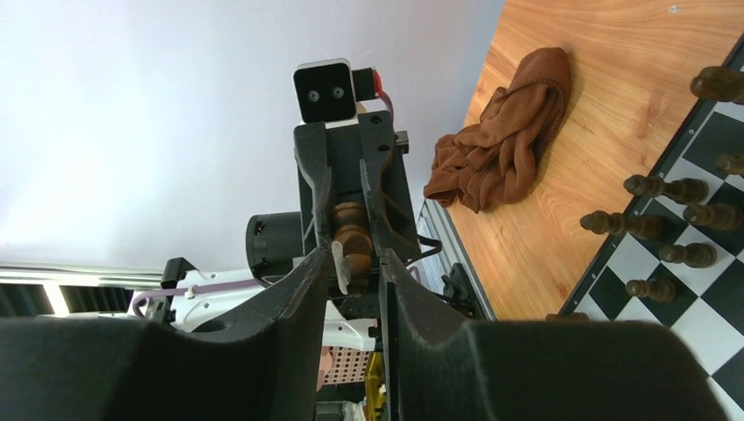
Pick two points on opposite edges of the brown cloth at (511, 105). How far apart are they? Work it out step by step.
Actual size ≈ 21.2 cm
Opposite edges: (466, 204), (537, 50)
Size in the image = √((537 − 466)² + (204 − 50)²) = 170 px
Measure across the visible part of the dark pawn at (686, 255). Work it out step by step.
Actual size ≈ 3.2 cm
Opposite edges: (659, 255), (716, 255)
Size in the image = 716 − 659 = 57 px
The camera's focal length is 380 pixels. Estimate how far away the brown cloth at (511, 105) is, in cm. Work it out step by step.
Distance from the camera = focal length × actual size ÷ size in the image = 380 × 21.2 ÷ 170 = 47.4 cm
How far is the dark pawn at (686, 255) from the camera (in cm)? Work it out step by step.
Distance from the camera = focal length × actual size ÷ size in the image = 380 × 3.2 ÷ 57 = 21.3 cm
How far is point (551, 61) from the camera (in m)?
0.375
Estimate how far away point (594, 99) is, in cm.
34.6
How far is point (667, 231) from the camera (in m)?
0.249
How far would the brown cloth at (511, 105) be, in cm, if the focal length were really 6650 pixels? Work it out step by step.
Distance from the camera = focal length × actual size ÷ size in the image = 6650 × 21.2 ÷ 170 = 829.3 cm
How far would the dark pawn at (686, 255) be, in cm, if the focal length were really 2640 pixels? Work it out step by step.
Distance from the camera = focal length × actual size ÷ size in the image = 2640 × 3.2 ÷ 57 = 148.2 cm
